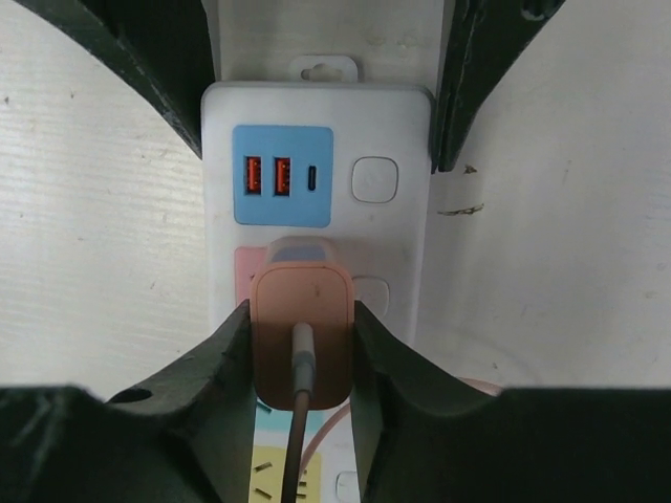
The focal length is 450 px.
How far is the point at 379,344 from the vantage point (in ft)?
0.340

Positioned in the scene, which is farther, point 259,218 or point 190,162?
point 190,162

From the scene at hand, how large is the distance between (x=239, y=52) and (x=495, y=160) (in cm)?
10.4

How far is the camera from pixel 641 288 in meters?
0.182

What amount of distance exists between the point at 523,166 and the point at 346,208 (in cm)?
7.2

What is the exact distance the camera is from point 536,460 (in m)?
0.036

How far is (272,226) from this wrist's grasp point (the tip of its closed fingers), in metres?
0.030

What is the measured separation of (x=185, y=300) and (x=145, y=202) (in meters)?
0.045

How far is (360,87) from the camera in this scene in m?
0.144

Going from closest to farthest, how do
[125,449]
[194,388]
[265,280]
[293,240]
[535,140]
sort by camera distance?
[125,449]
[194,388]
[265,280]
[293,240]
[535,140]

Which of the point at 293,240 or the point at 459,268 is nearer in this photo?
the point at 293,240

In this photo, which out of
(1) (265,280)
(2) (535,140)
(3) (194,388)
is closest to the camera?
(3) (194,388)

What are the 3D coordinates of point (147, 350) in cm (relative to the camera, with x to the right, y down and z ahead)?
(-8.6, 4.5, 20.1)

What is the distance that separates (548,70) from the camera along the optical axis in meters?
0.164

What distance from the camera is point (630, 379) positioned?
7.57 inches

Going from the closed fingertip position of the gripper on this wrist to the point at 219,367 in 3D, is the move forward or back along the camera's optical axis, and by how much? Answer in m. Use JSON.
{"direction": "back", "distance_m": 0.061}

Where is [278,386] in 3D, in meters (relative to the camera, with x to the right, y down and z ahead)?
(-0.015, 0.035, 0.117)

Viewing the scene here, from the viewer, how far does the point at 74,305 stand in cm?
19.7

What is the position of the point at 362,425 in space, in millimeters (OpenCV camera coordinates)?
(7, 44, 114)

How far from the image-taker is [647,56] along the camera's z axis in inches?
6.33

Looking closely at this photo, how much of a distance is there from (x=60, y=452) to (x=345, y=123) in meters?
0.126

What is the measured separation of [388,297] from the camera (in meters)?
0.159

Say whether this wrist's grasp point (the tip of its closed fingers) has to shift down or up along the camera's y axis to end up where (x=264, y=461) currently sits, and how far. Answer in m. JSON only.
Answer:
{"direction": "down", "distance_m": 0.066}

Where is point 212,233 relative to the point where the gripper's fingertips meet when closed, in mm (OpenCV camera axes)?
(-33, -25, 6)

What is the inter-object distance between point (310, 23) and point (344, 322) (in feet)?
0.367

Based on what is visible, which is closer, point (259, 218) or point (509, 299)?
point (259, 218)

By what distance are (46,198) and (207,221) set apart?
0.280 feet
